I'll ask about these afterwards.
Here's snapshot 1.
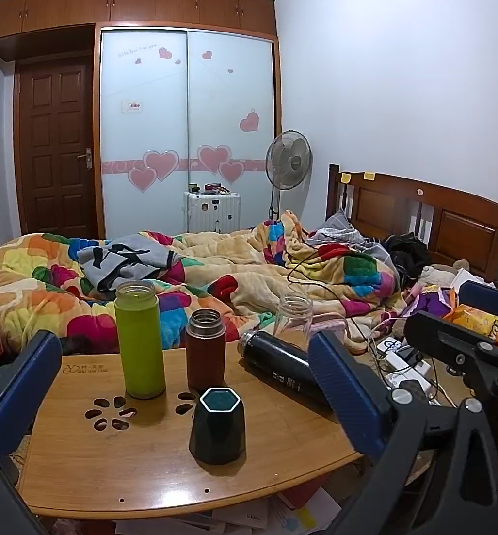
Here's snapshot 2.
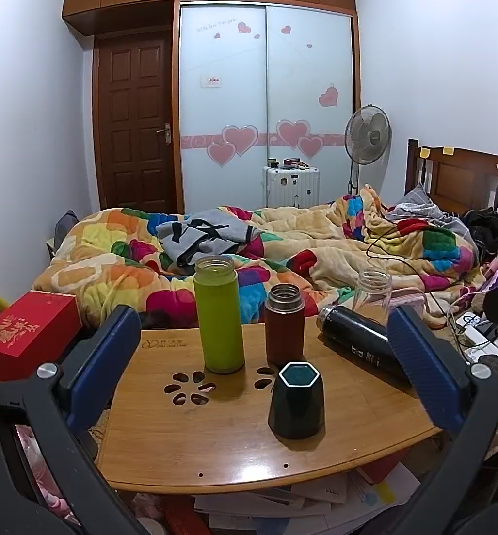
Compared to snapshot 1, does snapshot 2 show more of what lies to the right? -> no
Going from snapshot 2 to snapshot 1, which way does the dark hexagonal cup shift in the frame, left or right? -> left
